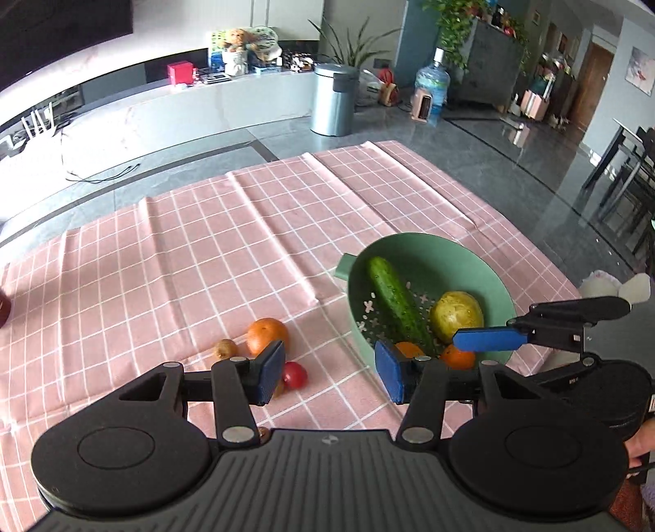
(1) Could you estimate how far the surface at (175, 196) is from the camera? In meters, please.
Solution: approx. 0.49 m
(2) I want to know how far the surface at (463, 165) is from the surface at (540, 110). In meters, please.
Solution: approx. 2.79 m
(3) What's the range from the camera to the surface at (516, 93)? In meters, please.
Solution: approx. 2.72 m
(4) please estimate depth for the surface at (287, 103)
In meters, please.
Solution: approx. 1.65 m
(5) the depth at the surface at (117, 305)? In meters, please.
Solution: approx. 0.34 m
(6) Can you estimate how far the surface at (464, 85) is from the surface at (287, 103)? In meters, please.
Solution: approx. 1.75 m
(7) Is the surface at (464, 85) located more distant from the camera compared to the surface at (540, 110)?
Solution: nope
